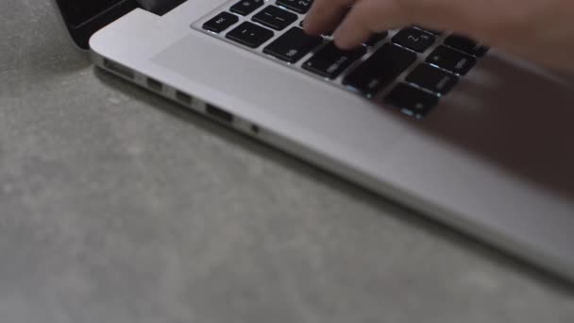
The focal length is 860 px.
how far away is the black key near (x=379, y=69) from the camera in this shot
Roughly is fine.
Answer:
I'd estimate 36 centimetres.
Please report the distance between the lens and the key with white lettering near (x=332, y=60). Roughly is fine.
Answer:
36 centimetres, roughly.
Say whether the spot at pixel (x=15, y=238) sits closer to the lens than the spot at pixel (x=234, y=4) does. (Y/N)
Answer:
Y
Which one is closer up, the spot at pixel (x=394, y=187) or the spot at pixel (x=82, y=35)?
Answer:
Going with the spot at pixel (x=394, y=187).
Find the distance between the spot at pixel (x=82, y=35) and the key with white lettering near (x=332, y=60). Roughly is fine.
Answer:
approx 11 centimetres
